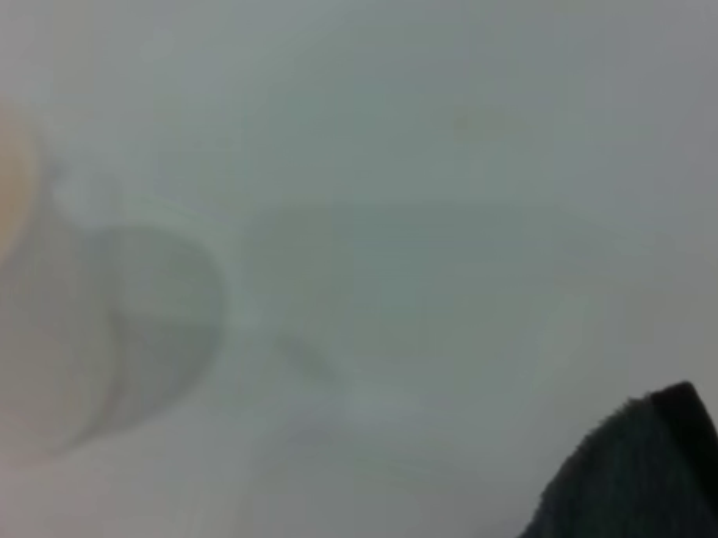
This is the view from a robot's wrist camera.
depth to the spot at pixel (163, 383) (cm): 27.7
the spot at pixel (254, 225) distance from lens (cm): 30.4
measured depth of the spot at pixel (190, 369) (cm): 27.8
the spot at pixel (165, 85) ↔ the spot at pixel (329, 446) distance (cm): 15.8
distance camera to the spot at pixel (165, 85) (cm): 34.6
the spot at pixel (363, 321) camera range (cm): 27.8
